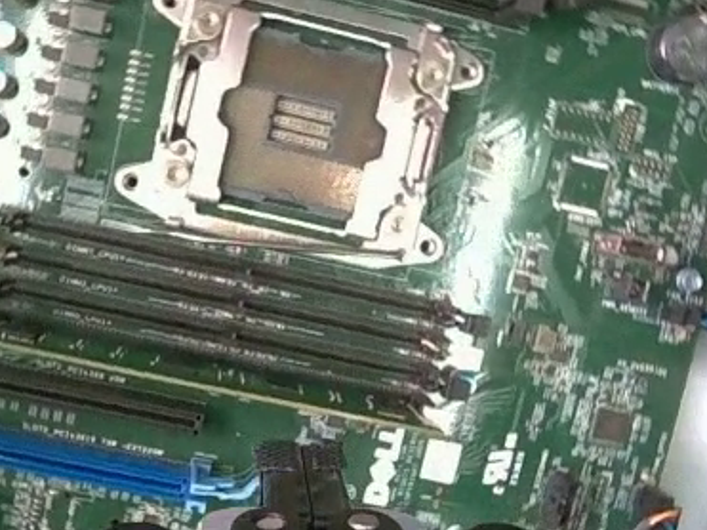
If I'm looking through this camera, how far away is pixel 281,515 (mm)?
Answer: 114 millimetres
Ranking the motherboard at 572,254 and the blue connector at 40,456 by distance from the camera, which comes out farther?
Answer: the motherboard
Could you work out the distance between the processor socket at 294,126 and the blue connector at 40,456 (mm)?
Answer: 126 millimetres
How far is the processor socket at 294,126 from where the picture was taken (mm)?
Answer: 228 millimetres
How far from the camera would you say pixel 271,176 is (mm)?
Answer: 227 millimetres
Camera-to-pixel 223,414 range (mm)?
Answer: 235 millimetres
